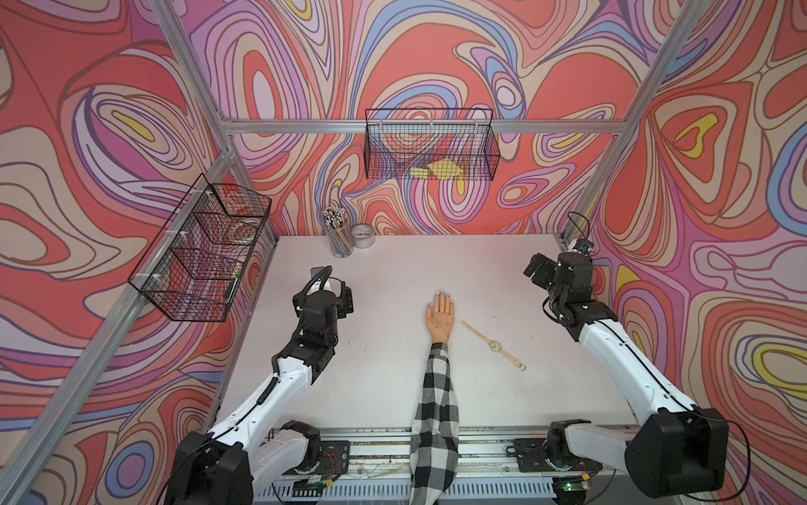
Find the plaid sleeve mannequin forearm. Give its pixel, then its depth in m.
(435, 434), 0.746 m
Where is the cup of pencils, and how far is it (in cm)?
(338, 224), 104.1 cm
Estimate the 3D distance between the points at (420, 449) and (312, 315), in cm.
41.4
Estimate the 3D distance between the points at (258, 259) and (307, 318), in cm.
68.1
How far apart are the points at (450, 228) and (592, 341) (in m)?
0.773
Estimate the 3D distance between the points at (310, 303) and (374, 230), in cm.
66.9
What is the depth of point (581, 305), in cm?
58.9
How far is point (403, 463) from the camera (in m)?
0.743
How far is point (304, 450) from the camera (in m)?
0.630
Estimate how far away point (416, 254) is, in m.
1.247
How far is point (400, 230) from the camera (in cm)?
125.9
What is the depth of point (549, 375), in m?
0.895
